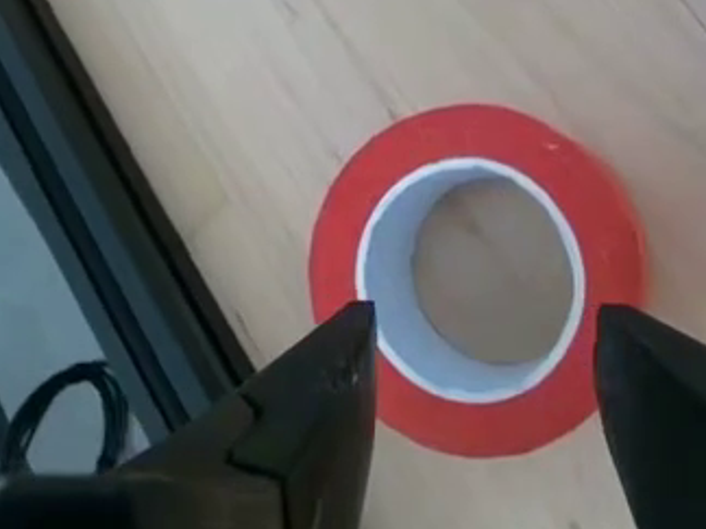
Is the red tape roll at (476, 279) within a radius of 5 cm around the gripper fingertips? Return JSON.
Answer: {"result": true}
